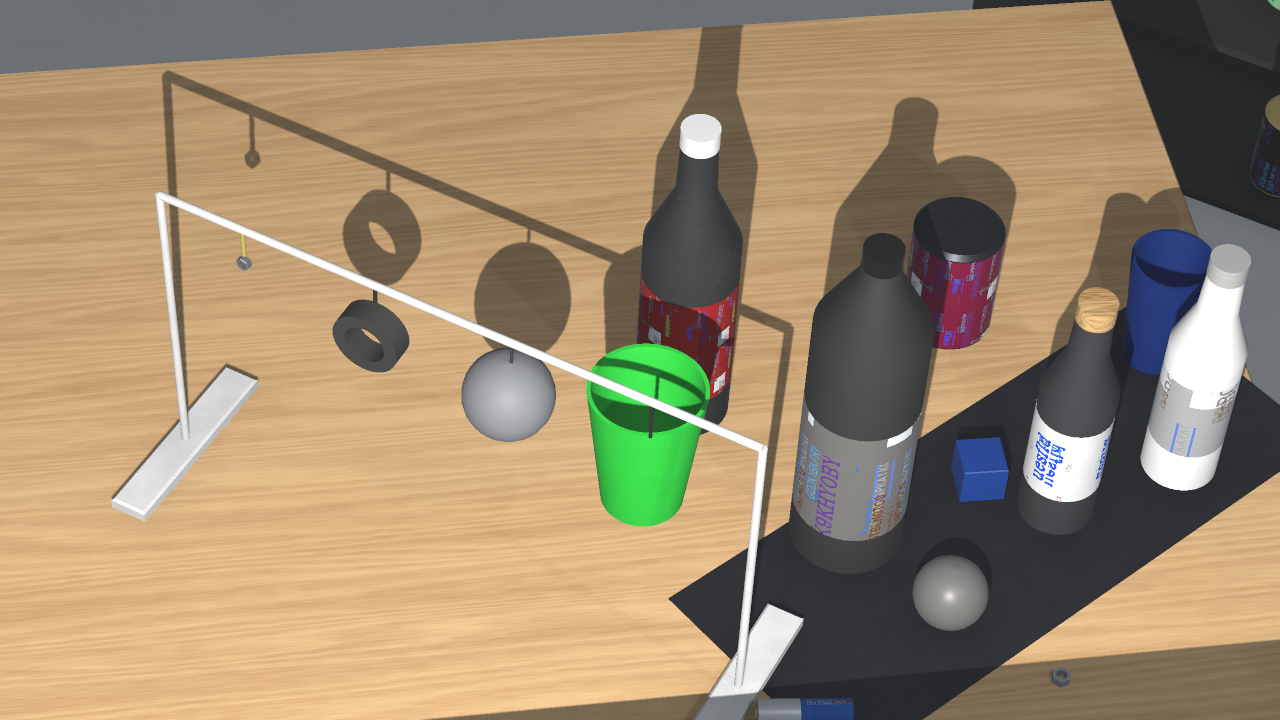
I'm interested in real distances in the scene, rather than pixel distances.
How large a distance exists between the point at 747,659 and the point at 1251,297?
58.59 inches

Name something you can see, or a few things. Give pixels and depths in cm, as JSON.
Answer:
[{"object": "bottle", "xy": [861, 414], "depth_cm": 221.2}]

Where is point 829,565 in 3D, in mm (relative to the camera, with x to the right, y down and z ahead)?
(145, 157, 2344)

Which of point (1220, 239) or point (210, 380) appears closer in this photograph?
point (210, 380)

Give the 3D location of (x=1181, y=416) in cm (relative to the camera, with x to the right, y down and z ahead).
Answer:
(41.6, 4.3, 235.7)

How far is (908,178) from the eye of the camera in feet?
8.67

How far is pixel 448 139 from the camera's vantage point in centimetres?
265.4

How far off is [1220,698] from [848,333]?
407 mm

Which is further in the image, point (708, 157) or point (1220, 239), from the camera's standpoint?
point (1220, 239)

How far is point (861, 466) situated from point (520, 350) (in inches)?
11.61

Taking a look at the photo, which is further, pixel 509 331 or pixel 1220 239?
pixel 1220 239

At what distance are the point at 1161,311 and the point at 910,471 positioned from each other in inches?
11.02

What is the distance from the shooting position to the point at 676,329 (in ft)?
7.69

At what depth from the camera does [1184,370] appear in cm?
232.5

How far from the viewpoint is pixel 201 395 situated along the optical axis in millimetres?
2430

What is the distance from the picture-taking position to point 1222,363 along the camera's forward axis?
7.585 ft

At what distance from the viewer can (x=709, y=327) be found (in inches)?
92.30

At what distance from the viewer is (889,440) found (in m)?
2.24
